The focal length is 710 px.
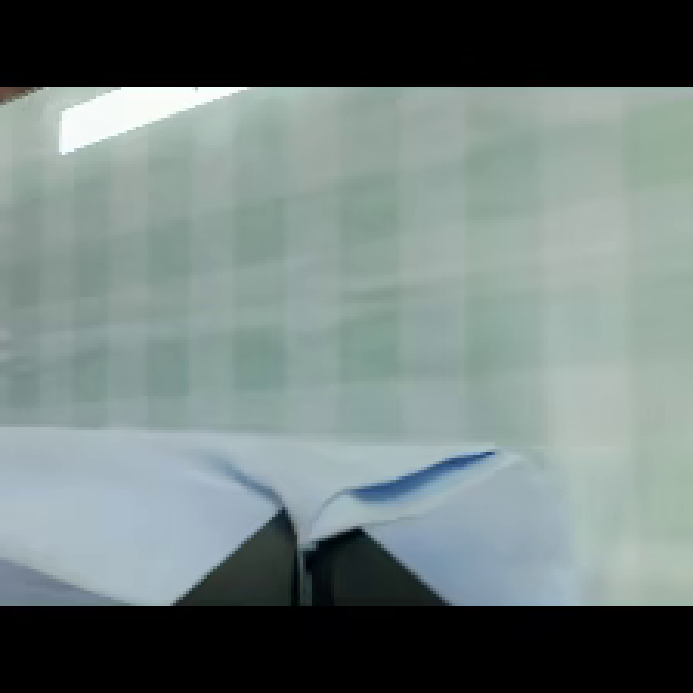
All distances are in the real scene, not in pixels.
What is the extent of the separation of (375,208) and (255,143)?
0.109 meters

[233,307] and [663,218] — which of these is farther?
[233,307]

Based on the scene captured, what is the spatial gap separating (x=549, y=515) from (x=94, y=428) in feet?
1.103

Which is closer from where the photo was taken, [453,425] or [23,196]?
[453,425]

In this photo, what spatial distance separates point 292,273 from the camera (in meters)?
0.455

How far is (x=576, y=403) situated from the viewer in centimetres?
35.7

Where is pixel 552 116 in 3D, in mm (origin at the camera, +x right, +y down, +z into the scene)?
(134, -144, 380)

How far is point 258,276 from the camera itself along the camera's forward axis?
46.9 cm

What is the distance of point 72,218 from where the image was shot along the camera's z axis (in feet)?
1.876

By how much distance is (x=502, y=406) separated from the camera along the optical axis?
37.6 cm

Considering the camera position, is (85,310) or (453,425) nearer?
(453,425)

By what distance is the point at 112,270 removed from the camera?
1.778 feet

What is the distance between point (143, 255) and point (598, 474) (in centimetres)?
34.7

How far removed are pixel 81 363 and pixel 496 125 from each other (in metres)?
0.344

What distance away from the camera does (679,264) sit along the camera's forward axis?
13.42 inches

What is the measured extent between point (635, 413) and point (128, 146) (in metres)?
0.407

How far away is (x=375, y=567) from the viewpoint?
0.485 ft

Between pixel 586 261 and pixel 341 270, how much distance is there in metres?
0.141

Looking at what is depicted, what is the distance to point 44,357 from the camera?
0.575 m

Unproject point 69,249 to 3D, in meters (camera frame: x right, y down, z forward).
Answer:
(-0.186, -0.110, 0.570)

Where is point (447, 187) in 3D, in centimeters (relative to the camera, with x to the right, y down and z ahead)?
(8.4, -11.3, 40.6)
